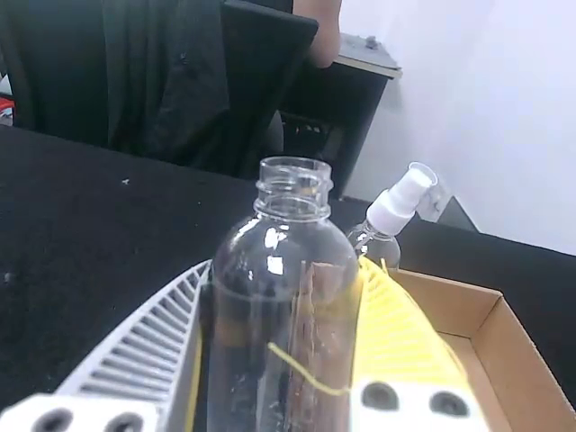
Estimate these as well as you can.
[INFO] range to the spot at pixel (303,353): 10.3 centimeters.
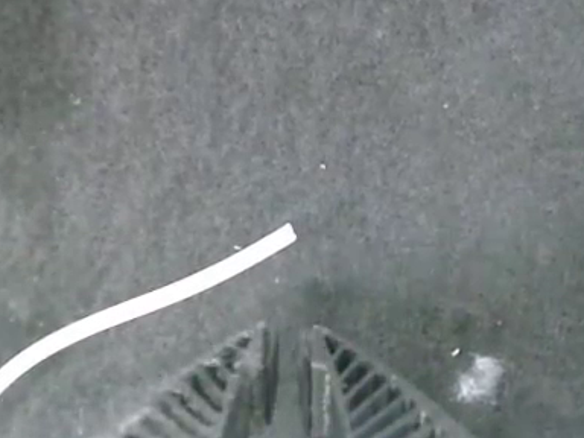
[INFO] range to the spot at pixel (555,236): 14.0 centimeters.
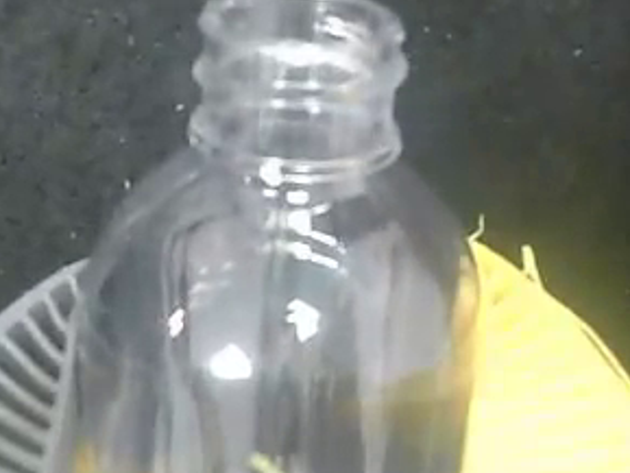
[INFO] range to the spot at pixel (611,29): 13.1 centimeters.
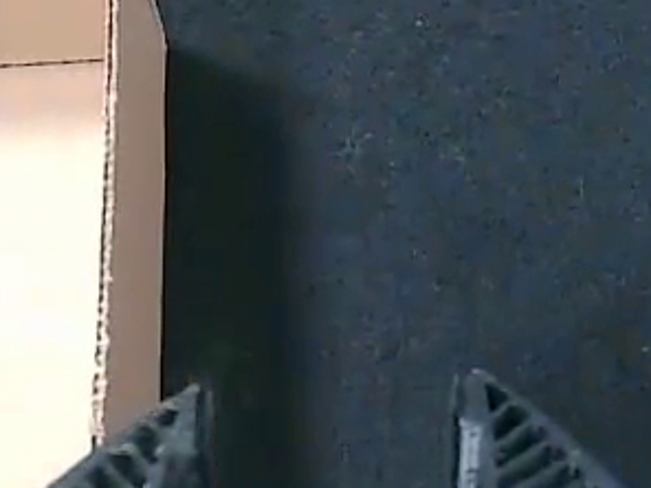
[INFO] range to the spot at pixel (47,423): 19.9 centimeters.
